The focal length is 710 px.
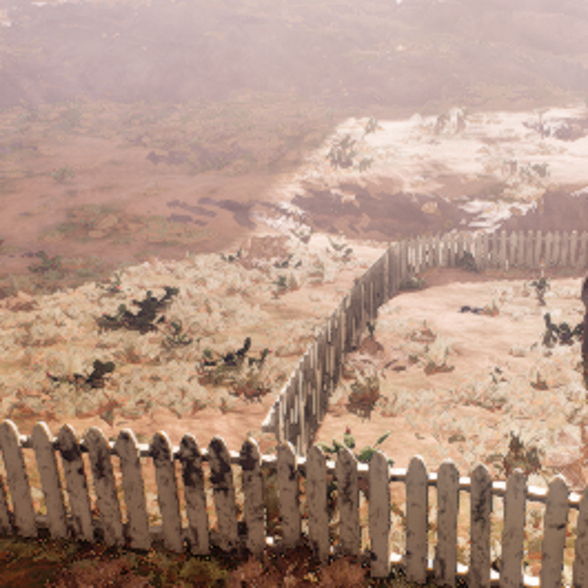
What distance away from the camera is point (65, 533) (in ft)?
19.9

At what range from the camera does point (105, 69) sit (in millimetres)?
45765

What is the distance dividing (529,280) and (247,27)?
3445 cm

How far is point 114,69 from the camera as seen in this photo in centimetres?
4570

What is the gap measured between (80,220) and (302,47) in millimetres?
25081

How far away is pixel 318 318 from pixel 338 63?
31.9 meters

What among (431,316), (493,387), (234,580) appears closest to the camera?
(234,580)

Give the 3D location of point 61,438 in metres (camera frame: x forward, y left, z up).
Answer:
(5.86, 1.75, -1.16)

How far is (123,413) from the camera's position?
28.7ft

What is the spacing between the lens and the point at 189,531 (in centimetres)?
566

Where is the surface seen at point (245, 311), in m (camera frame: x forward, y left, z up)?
(14.31, 0.84, -0.42)

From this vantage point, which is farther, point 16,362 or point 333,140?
point 333,140

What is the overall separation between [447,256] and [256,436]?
36.8ft

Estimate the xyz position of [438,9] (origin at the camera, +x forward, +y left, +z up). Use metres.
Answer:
(44.97, -9.04, 16.79)

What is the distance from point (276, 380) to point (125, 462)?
444 cm

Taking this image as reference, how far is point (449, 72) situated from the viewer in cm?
3926

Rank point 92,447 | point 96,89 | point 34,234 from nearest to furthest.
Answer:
point 92,447, point 34,234, point 96,89

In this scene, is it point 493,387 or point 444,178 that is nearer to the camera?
point 493,387

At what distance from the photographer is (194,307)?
48.1 ft

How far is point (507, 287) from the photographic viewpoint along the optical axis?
1592 centimetres

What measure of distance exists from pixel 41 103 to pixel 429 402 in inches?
1538

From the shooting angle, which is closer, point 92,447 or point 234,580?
point 234,580

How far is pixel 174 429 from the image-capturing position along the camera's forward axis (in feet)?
27.6
